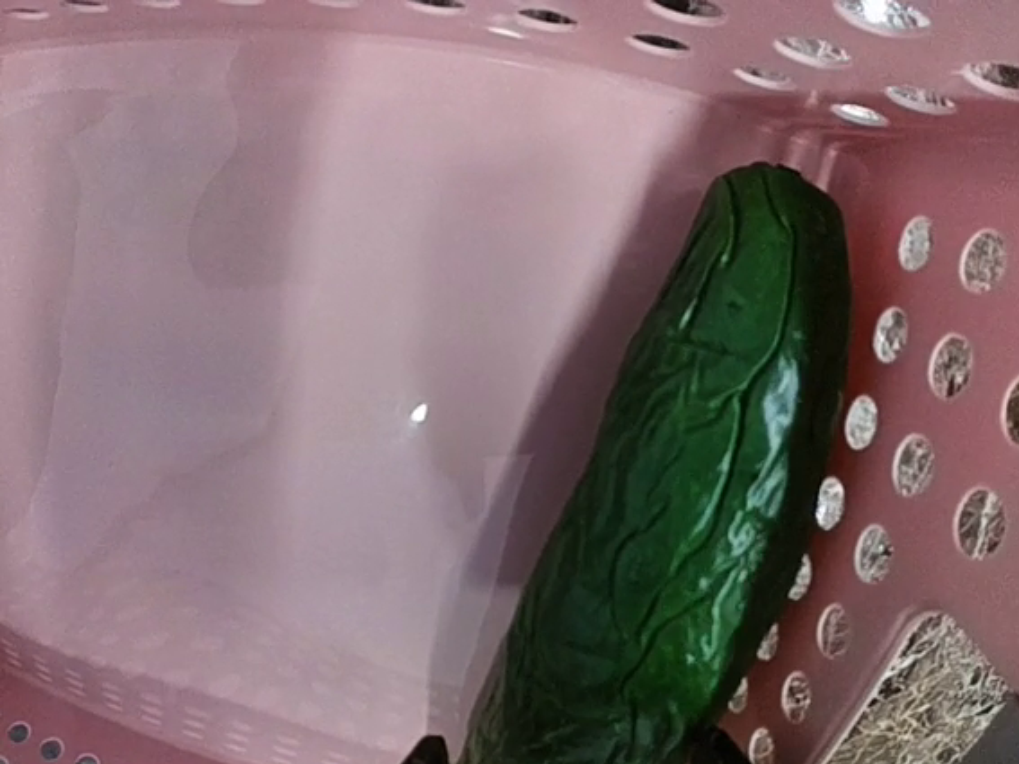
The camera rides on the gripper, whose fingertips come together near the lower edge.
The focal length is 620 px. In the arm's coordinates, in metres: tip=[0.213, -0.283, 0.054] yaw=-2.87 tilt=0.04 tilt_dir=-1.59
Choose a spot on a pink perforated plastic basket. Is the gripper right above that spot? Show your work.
Pink perforated plastic basket: at (270, 450)
Where the gripper would land: (574, 760)
Gap right in the picture ≈ -0.058 m
Gap up in the picture ≈ 0.041 m
Picture right, in the arm's axes = (cos(yaw), sin(yaw)) = (cos(-2.87), sin(-2.87)) = (-0.963, -0.268)
Picture up, in the arm's axes = (-sin(yaw), cos(yaw)) = (0.268, -0.963)
Move = gap right * picture right + gap up * picture up = -0.058 * (-0.963, -0.268) + 0.041 * (0.268, -0.963) = (0.067, -0.024) m
Goal = tip + move = (0.213, -0.283) + (0.067, -0.024) = (0.280, -0.307) m
Length of the move = sqrt(0.067^2 + (-0.024)^2) = 0.071 m
Lined up (within 0.02 m)? 0.071 >= 0.02, so no
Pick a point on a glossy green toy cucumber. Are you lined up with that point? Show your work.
Glossy green toy cucumber: at (692, 522)
Where the gripper would land: (574, 760)
Gap right in the picture ≈ 0.015 m
Gap up in the picture ≈ 0.044 m
Picture right, in the arm's axes = (cos(yaw), sin(yaw)) = (cos(-2.87), sin(-2.87)) = (-0.963, -0.268)
Picture up, in the arm's axes = (-sin(yaw), cos(yaw)) = (0.268, -0.963)
Move = gap right * picture right + gap up * picture up = 0.015 * (-0.963, -0.268) + 0.044 * (0.268, -0.963) = (-0.003, -0.046) m
Goal = tip + move = (0.213, -0.283) + (-0.003, -0.046) = (0.210, -0.329) m
Length of the move = sqrt((-0.003)^2 + (-0.046)^2) = 0.046 m
Lined up (within 0.02 m)? 0.046 >= 0.02, so no
